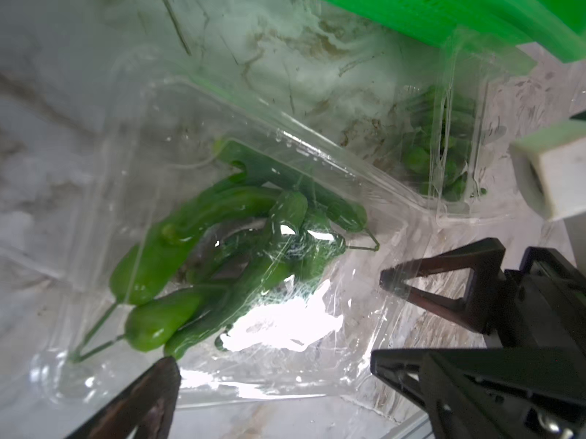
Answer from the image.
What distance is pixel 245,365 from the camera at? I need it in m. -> 0.192
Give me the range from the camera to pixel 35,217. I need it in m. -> 0.127
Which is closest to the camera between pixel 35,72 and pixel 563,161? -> pixel 563,161
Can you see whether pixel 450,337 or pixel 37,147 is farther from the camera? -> pixel 450,337
